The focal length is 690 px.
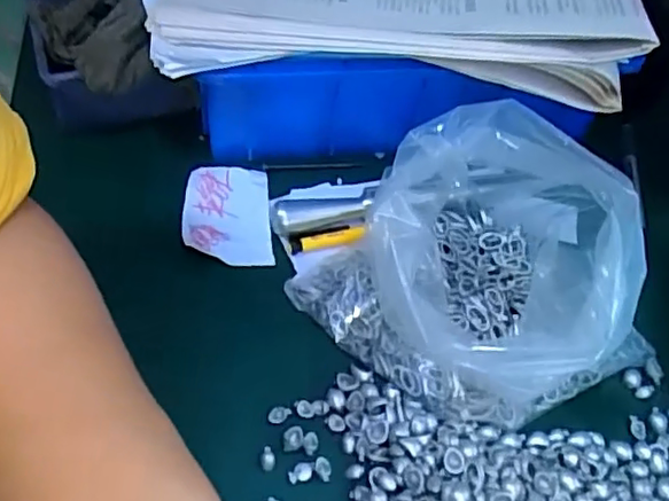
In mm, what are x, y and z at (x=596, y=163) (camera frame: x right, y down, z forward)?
(137, -46, 360)

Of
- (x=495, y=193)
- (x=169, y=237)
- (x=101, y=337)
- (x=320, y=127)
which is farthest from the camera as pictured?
(x=320, y=127)

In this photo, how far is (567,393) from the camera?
37.9 centimetres

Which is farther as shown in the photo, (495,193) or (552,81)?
(495,193)

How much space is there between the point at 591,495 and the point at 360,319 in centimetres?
14.2

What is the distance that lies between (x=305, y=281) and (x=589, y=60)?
201 mm

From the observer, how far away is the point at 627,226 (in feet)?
1.081

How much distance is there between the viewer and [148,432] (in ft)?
0.870

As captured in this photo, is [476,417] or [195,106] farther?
[195,106]

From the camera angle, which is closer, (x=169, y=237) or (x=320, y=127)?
(x=169, y=237)

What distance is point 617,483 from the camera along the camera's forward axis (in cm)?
35.1

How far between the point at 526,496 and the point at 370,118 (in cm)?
28.6

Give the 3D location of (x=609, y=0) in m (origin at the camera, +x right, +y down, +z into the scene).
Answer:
(0.155, -0.141, 0.378)

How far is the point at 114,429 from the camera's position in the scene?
0.262 meters

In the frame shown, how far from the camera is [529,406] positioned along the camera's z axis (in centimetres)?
37.1

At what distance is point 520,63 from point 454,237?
0.106 meters

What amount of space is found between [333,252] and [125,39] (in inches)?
7.20

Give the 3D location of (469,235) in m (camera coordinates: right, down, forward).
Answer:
(0.080, -0.010, 0.406)

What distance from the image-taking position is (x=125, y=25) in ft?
1.390

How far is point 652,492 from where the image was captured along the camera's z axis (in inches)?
13.84

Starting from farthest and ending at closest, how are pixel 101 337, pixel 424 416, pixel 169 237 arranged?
pixel 169 237 → pixel 424 416 → pixel 101 337

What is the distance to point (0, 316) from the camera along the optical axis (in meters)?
0.278
